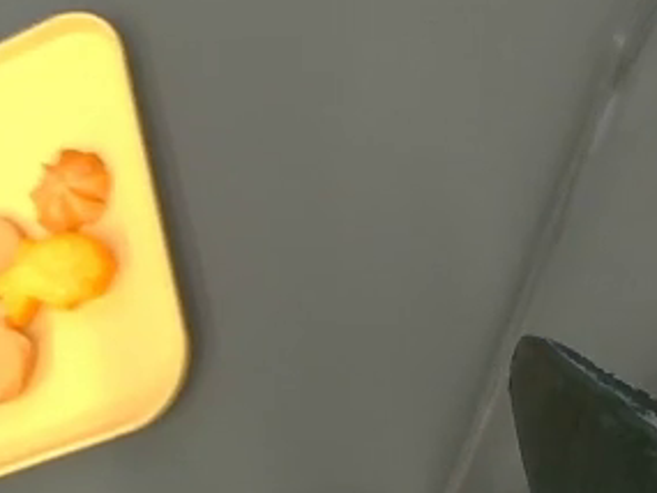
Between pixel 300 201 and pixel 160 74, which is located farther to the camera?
pixel 160 74

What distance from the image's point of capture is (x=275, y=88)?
1.382 ft

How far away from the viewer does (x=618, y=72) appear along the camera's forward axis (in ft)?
1.225

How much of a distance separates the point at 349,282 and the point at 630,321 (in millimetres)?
111

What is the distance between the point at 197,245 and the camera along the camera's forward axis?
0.409 metres

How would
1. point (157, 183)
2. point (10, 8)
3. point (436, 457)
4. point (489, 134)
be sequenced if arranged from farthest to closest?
point (10, 8) → point (157, 183) → point (489, 134) → point (436, 457)

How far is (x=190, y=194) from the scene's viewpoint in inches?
16.46

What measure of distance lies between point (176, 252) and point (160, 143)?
5.7 centimetres

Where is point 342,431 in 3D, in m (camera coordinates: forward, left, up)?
(0.365, -0.005, -0.074)

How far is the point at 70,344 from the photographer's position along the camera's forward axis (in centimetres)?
41.1

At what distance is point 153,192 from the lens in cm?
41.3

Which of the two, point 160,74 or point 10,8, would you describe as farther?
point 10,8

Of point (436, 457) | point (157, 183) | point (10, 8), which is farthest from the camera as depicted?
point (10, 8)

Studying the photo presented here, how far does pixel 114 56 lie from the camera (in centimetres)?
45.2

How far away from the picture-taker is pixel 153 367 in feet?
1.294

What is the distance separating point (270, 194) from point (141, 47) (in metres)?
0.114

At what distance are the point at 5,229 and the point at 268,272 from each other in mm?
140

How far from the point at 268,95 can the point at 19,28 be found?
0.162 meters

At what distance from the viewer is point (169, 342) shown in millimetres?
396

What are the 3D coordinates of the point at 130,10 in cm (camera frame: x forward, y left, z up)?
(46.2, 10.3, 12.3)

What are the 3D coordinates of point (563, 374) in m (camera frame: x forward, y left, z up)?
(0.130, -0.033, -0.018)

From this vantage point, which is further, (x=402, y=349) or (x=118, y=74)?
(x=118, y=74)

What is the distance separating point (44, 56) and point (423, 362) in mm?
260
